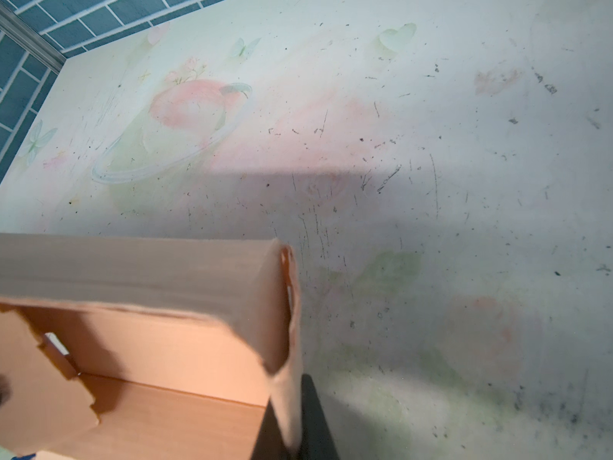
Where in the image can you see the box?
(95, 263)

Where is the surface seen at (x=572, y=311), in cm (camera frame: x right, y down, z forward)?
(15.0, 4.3, 15.5)

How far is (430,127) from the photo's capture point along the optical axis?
0.734 feet

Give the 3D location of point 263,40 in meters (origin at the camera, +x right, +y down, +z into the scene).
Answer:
(-0.057, -0.229, 0.343)

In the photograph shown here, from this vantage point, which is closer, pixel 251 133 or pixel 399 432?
pixel 399 432

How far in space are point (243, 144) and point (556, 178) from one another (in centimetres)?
26.2

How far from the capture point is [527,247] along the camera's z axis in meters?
0.173

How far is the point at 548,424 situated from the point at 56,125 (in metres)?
0.756

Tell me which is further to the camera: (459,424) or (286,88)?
(286,88)

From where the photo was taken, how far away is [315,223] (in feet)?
0.740

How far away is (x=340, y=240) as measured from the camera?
0.700ft

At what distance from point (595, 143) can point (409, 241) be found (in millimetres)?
127

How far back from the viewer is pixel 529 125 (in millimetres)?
200

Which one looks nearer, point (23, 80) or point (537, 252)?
point (537, 252)

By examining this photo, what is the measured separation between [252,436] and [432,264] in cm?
15.0

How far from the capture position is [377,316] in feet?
0.605

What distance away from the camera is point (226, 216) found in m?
0.261

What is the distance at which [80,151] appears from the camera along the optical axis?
0.411 meters
